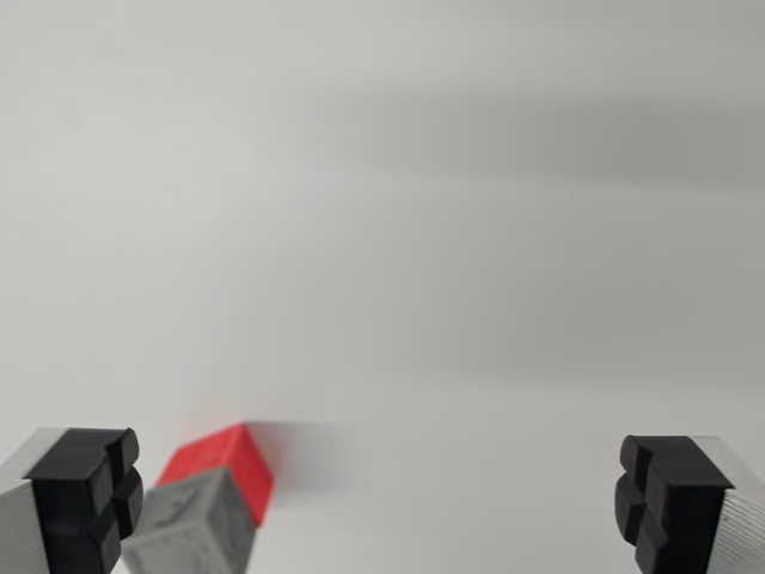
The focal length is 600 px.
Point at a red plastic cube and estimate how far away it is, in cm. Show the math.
Location: (232, 449)
Edges: (182, 446), (272, 483)
Apparent span = sqrt((272 - 182)^2 + (483 - 446)^2) = 97 px
Actual span: about 6.8 cm
Distance = focal length * actual span / apparent span = 600 * 6.8 / 97 = 42.1 cm
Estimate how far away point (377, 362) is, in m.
0.422
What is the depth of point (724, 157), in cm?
39.0
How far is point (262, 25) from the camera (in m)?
0.362
